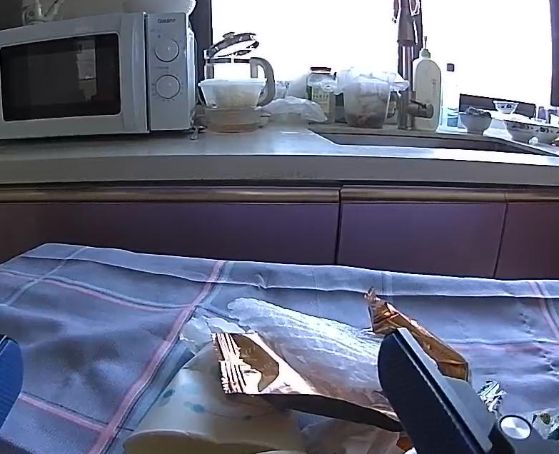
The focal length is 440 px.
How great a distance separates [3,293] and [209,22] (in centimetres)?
108.1

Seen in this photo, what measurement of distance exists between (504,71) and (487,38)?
13.5cm

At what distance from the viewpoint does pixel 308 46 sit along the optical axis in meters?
1.27

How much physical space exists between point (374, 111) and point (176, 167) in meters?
0.69

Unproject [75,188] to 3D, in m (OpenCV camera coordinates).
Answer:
(-0.326, -0.061, 0.648)

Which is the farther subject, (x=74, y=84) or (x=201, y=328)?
(x=74, y=84)

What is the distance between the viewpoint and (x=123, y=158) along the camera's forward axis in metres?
0.64

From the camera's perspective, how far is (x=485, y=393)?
251 millimetres

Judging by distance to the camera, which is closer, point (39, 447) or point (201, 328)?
point (39, 447)

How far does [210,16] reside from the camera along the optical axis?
1.19 meters

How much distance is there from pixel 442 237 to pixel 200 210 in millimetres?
421

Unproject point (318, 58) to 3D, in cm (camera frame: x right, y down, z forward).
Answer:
(13.4, -51.4, 128.0)

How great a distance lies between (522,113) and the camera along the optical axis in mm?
1362

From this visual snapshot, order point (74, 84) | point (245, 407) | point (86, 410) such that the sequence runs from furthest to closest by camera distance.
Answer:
point (74, 84), point (86, 410), point (245, 407)

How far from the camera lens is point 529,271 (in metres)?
0.80

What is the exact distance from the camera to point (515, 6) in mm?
1331

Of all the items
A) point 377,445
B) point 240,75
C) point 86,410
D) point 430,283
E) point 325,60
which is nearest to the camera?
point 377,445

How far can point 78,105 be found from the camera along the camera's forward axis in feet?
2.59

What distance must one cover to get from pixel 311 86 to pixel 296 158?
0.61m

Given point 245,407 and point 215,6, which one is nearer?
point 245,407

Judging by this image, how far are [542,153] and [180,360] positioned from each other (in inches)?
43.39

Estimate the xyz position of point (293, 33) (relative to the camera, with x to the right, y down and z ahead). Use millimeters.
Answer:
(60, -586, 1249)

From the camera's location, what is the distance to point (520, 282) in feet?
1.33
